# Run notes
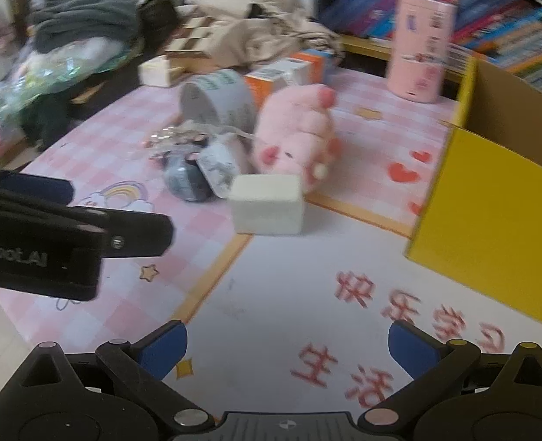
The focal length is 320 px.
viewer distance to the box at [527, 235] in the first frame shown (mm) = 155
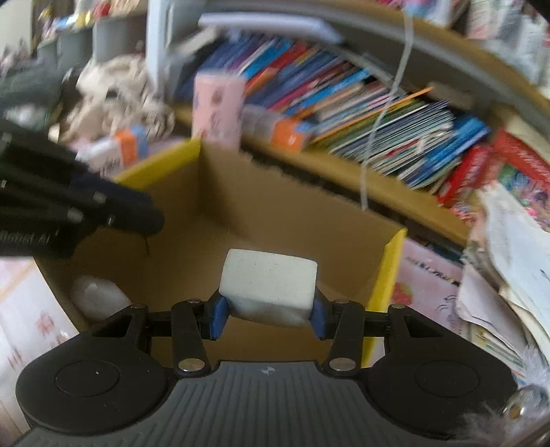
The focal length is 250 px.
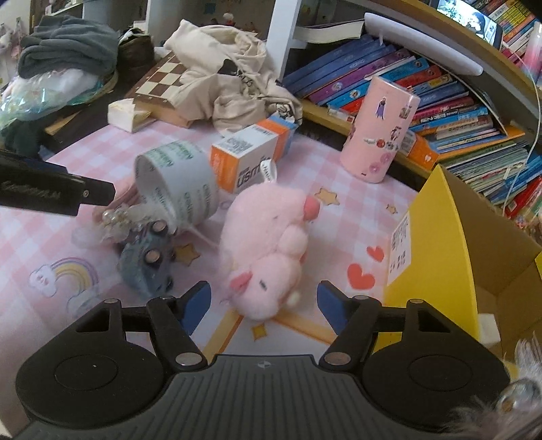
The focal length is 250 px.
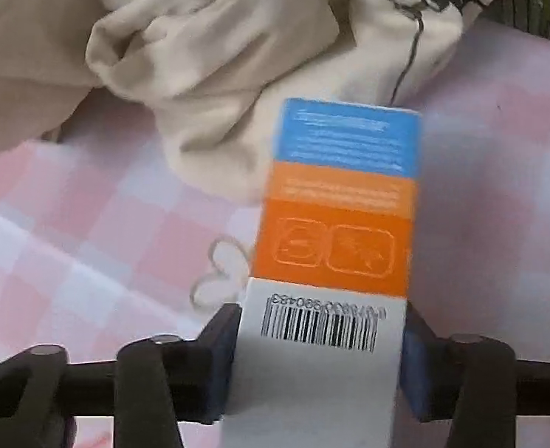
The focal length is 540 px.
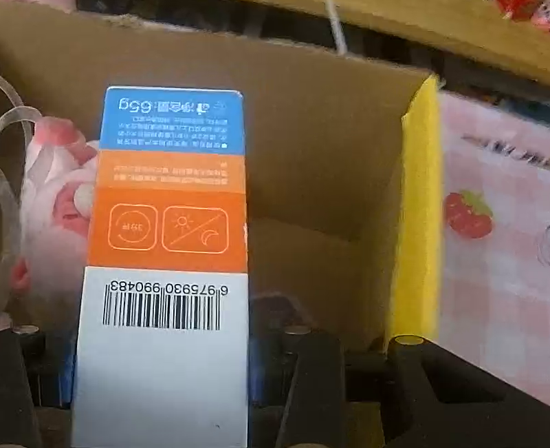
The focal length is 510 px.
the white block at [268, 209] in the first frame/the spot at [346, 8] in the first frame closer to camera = white block at [268, 209] in the first frame
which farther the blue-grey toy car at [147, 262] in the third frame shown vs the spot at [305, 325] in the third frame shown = spot at [305, 325] in the third frame shown
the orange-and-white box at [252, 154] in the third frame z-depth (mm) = 288
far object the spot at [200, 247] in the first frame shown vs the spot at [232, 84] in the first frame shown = spot at [232, 84] in the first frame shown
